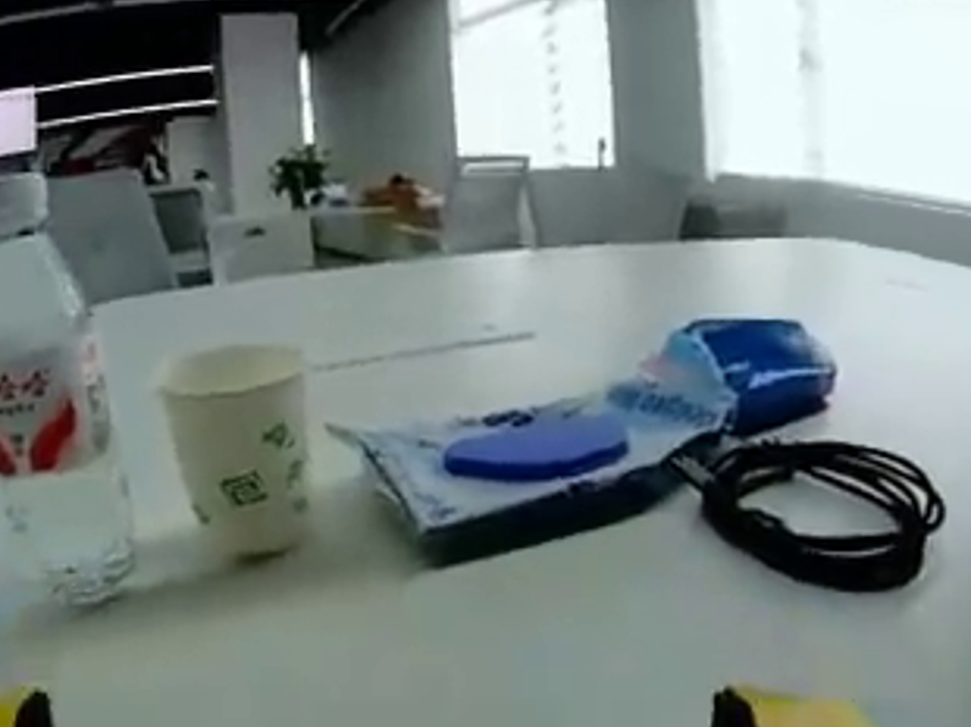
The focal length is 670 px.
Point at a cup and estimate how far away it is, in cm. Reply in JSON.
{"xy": [239, 449], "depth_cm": 26.4}
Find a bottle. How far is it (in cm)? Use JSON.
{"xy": [48, 412], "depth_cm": 22.4}
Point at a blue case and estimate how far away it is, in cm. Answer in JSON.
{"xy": [750, 365], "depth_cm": 42.5}
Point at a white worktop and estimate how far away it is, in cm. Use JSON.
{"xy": [411, 694], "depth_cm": 20.8}
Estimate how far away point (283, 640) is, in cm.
23.7
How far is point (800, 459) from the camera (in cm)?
31.9
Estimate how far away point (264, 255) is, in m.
3.165
